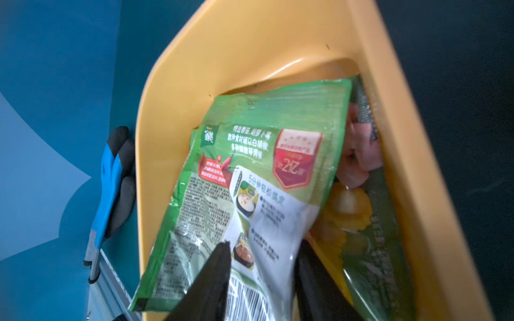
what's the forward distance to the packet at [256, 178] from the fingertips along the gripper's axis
2.2 centimetres
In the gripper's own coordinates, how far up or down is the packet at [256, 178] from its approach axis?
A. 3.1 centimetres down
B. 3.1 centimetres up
B
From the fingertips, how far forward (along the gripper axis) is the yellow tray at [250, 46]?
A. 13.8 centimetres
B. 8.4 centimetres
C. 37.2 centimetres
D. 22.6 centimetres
B
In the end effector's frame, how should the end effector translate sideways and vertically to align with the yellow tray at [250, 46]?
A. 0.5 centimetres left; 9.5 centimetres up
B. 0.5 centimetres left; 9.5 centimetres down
A
